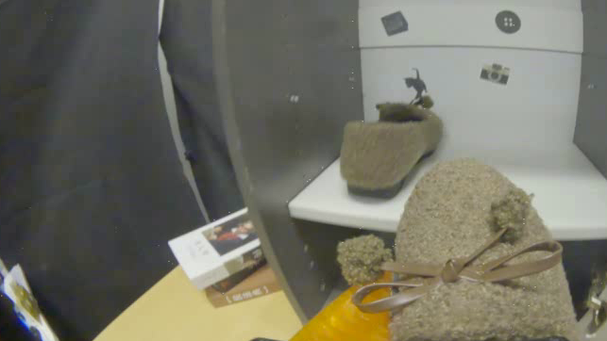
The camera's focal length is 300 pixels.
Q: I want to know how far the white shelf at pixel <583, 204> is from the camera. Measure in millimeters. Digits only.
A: 194
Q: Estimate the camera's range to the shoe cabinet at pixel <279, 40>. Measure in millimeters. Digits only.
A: 280
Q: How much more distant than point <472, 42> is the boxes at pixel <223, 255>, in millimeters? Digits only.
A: 192
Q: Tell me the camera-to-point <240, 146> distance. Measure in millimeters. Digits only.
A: 258
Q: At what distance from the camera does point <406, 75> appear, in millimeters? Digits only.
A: 431
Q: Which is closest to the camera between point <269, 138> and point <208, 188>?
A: point <269, 138>
